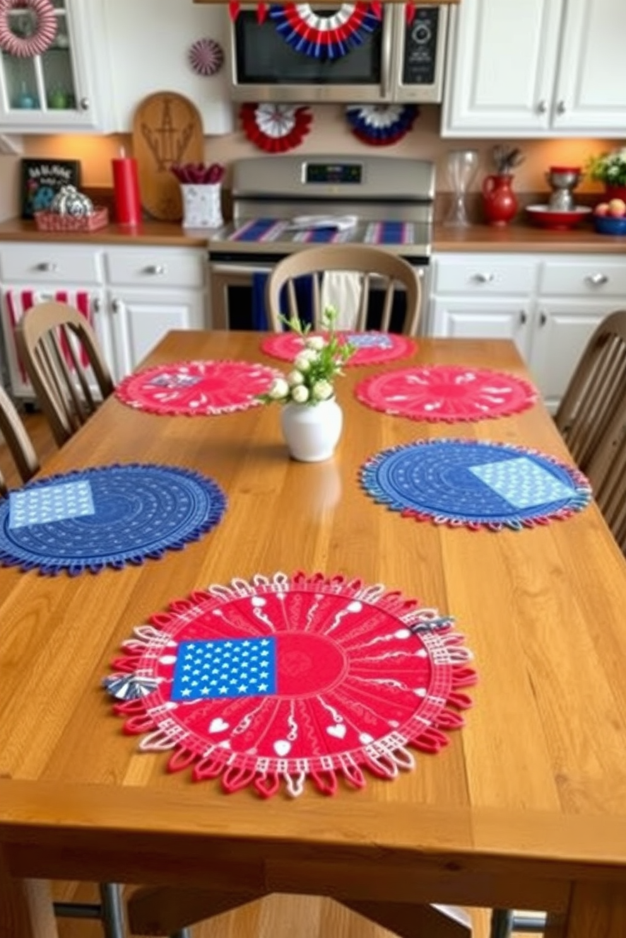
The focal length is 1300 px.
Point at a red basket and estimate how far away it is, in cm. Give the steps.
Location: (72, 221)
Opposite edges: (35, 223), (108, 219)
Apparent span = √((108 − 35)² + (223 − 219)²) = 73 px
True span ≈ 21.4 cm
Depth = focal length × true span ÷ apparent span = 1300 × 21.4 ÷ 73 = 381.1 cm
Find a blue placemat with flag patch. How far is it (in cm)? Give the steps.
Location: (475, 484)
Opposite edges: (360, 474), (589, 493)
Apparent span = √((589 − 360)² + (493 − 474)²) = 230 px
True span ≈ 37.9 cm
Depth = focal length × true span ÷ apparent span = 1300 × 37.9 ÷ 230 = 214.2 cm
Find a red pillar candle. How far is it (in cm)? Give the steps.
Location: (126, 190)
Opposite edges: (123, 157), (129, 224)
Apparent span = √((129 − 123)² + (224 − 157)²) = 67 px
True span ≈ 20.4 cm
Depth = focal length × true span ÷ apparent span = 1300 × 20.4 ÷ 67 = 395.8 cm
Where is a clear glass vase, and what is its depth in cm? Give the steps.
Location: (460, 185)
Opposite edges: (455, 227), (464, 150)
Apparent span = √((464 − 455)² + (227 − 150)²) = 78 px
True span ≈ 23.1 cm
Depth = focal length × true span ÷ apparent span = 1300 × 23.1 ÷ 78 = 385.0 cm
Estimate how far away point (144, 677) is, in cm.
178.1
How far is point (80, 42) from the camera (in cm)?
366.1
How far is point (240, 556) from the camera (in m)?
1.977
